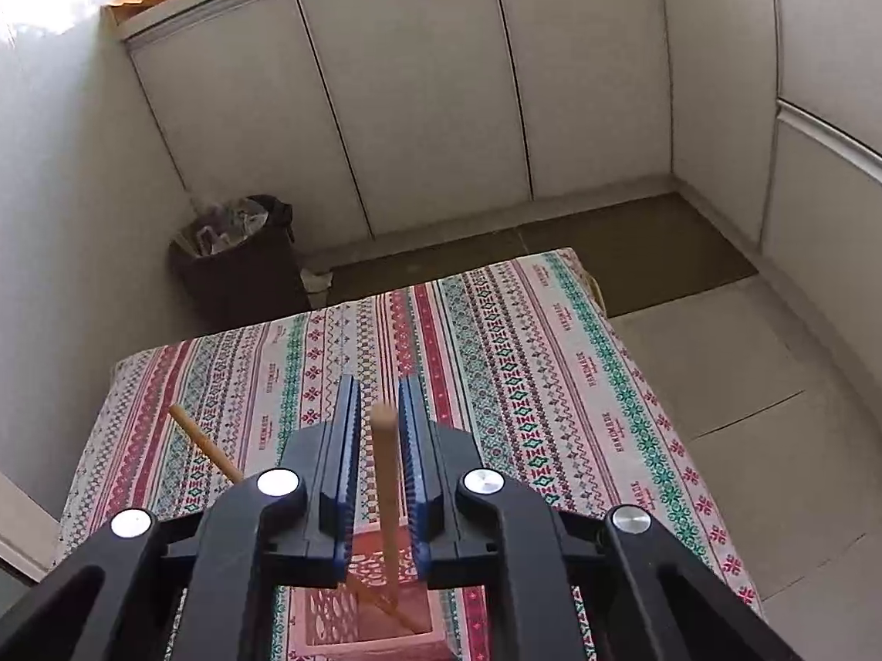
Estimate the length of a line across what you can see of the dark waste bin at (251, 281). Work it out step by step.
Actual size ≈ 24.4 cm
Edges: (178, 275), (292, 250)
Size in pixels = √((292 − 178)² + (275 − 250)²) = 117 px
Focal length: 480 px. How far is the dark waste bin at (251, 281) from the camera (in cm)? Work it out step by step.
Distance from the camera = focal length × actual size / size in pixels = 480 × 24.4 / 117 = 100.1 cm
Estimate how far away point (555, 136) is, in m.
1.015
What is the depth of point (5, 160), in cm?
51.5
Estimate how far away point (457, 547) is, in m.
0.063
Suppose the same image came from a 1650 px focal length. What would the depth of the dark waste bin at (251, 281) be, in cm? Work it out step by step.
Distance from the camera = focal length × actual size / size in pixels = 1650 × 24.4 / 117 = 344.1 cm
